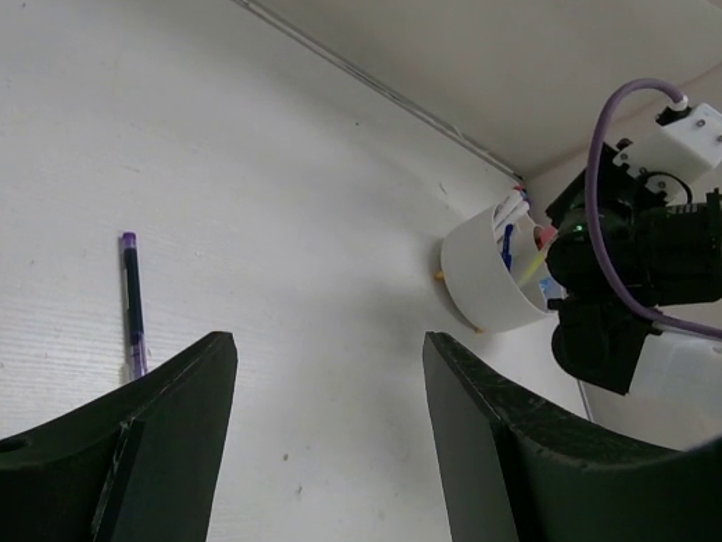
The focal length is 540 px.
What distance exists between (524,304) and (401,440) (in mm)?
211

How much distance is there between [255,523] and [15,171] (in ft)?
0.945

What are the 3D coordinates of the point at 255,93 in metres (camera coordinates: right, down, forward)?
(-0.110, -0.184, 0.563)

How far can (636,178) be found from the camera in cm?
44.7

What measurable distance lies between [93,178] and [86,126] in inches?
1.78

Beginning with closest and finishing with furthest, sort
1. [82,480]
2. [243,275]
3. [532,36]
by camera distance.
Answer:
[82,480]
[243,275]
[532,36]

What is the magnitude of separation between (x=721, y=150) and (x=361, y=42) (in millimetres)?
479

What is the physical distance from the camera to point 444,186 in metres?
0.782

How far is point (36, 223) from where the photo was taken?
1.140 feet

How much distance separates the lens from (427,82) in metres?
0.818

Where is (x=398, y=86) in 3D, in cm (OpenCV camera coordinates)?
(5.6, -27.6, 81.9)

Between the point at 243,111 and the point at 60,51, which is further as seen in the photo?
the point at 243,111

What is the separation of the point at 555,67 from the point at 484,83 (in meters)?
0.104

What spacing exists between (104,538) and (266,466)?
0.346 m

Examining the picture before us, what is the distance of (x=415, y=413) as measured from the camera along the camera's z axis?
1.760 ft

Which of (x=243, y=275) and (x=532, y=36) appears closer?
(x=243, y=275)

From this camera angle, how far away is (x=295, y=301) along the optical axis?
1.590ft

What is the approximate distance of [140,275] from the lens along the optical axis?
0.386 metres

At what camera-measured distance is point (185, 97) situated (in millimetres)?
487

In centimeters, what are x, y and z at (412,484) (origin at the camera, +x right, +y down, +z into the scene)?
(4.7, 19.7, 49.5)

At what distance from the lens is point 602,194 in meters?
0.448

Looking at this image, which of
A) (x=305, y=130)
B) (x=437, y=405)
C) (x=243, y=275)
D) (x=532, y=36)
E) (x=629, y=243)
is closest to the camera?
(x=437, y=405)

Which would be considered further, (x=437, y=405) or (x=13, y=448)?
(x=437, y=405)
